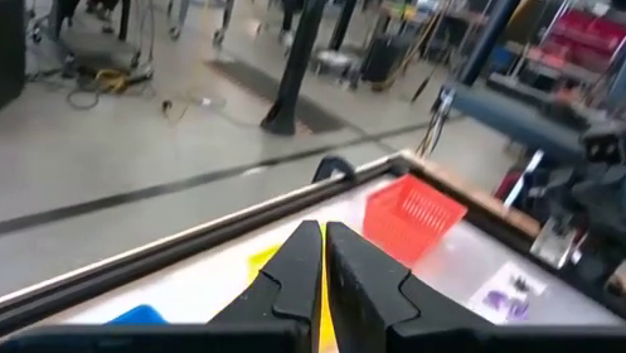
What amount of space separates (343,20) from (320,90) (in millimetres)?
906

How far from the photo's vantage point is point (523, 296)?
23.35 inches

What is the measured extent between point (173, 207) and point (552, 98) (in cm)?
159.5

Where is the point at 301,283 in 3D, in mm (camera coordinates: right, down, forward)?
(-2, 18, 71)

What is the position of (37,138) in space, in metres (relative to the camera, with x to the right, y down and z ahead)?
(-1.488, -0.207, 2.090)

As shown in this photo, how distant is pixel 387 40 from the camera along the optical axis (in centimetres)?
461.7

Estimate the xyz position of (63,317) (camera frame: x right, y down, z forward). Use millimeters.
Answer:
(-222, 125, 349)

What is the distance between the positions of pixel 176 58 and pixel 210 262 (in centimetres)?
380.7

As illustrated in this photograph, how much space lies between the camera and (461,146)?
373.0 centimetres

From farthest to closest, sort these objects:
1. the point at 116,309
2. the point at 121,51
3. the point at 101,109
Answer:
the point at 121,51, the point at 101,109, the point at 116,309

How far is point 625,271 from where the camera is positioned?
0.724 m

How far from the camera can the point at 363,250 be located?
0.288 feet

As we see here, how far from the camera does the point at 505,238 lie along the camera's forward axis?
0.726 m

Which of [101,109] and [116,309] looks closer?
[116,309]

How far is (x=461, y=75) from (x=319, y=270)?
1.174m

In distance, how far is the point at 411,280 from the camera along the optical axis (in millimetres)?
74

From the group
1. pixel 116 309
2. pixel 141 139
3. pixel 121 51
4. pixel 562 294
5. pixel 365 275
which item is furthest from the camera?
pixel 121 51

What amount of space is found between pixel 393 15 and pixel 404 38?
0.281 m

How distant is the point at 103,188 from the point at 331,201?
162.5 centimetres

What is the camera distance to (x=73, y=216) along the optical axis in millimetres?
1680

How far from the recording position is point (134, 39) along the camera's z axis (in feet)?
11.985

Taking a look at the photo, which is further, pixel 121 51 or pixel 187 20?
pixel 187 20

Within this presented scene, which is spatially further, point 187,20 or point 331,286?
point 187,20
